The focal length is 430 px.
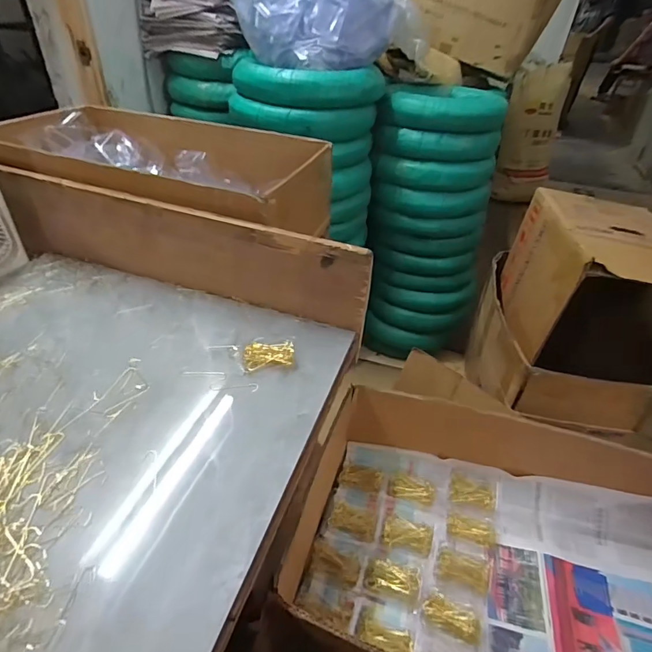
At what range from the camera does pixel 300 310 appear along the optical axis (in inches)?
28.10

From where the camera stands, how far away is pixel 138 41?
146.6 centimetres

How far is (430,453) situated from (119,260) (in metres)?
0.650

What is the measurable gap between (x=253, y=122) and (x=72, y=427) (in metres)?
1.078

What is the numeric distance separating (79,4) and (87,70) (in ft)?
0.556

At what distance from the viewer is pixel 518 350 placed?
116.1 centimetres

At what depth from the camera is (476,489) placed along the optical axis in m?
0.726

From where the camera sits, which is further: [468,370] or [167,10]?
[468,370]

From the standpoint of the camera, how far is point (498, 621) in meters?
0.582

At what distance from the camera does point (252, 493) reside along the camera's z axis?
0.463 meters

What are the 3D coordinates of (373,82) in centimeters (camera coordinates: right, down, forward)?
(14.0, -71.7, 127.6)

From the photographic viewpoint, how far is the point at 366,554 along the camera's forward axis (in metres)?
0.627

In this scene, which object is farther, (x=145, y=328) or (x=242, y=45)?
(x=242, y=45)

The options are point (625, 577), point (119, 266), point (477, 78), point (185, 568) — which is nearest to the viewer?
point (185, 568)

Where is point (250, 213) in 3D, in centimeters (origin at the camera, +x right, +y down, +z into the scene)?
(-11.7, -17.5, 67.4)

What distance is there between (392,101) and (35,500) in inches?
53.59

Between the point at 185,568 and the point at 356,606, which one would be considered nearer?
the point at 185,568

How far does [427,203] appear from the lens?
148.0 centimetres

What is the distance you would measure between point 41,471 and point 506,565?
2.075ft

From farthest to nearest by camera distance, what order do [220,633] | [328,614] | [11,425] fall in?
[328,614] > [11,425] > [220,633]

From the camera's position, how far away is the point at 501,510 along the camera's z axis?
70.8cm

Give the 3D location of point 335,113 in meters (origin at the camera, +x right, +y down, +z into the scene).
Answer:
(0.028, -0.625, 1.276)

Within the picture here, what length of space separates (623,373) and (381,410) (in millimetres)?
872
